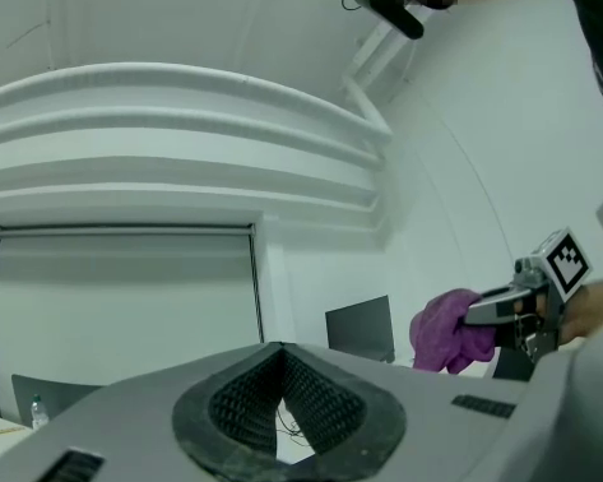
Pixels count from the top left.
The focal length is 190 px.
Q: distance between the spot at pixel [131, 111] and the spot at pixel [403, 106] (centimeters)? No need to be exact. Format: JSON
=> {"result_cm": 196}
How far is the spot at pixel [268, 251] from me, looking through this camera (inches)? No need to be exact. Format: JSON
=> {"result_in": 39}
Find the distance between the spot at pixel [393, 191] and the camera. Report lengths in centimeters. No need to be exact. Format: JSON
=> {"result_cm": 155}
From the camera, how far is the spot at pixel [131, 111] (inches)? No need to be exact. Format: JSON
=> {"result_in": 20}
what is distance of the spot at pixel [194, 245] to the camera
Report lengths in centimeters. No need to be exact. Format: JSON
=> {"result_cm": 101}
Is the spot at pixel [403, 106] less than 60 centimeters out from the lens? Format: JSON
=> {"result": false}
